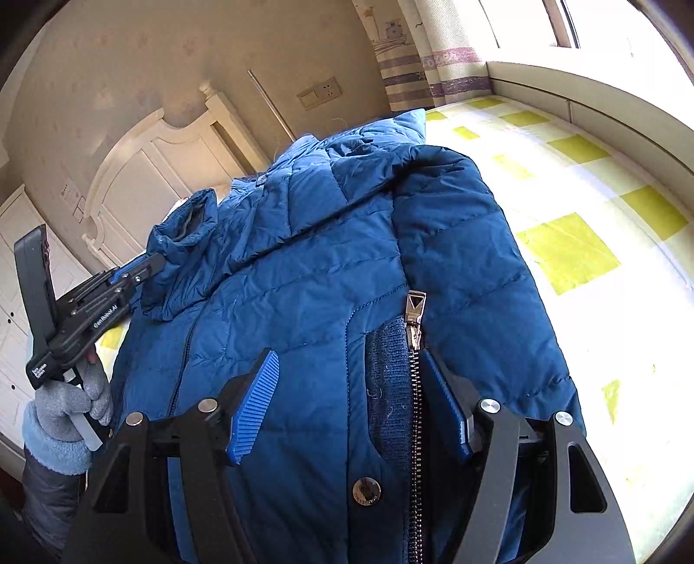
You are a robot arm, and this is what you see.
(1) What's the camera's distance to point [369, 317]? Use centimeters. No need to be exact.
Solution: 14 cm
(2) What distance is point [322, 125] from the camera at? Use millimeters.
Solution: 994 mm
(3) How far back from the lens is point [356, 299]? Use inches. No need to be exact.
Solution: 6 in
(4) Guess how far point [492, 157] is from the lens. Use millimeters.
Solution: 215 mm
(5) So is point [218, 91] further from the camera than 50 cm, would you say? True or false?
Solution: true
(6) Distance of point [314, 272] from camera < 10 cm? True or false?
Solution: false
